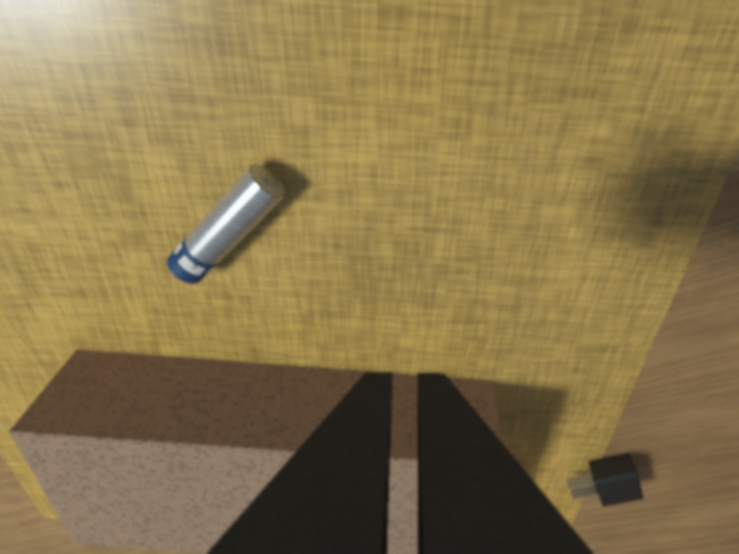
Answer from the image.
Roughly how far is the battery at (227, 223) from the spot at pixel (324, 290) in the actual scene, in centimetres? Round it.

6

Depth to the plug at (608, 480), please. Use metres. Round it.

0.30

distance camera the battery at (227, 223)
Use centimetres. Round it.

21

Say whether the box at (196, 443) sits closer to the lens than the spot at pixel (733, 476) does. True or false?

True.

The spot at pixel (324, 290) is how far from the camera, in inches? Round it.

10

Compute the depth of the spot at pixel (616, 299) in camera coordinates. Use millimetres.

241

